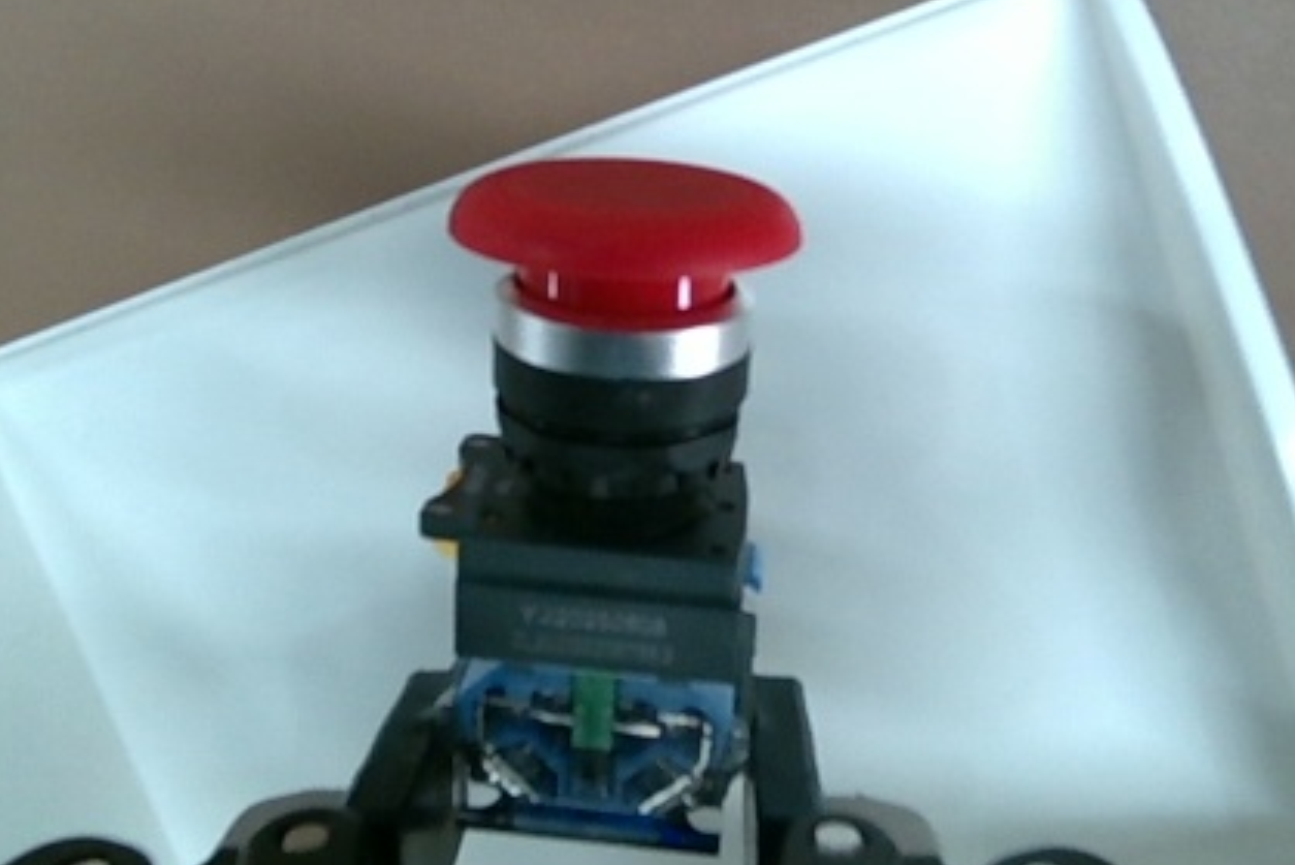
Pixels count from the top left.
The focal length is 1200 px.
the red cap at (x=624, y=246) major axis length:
3.8 cm
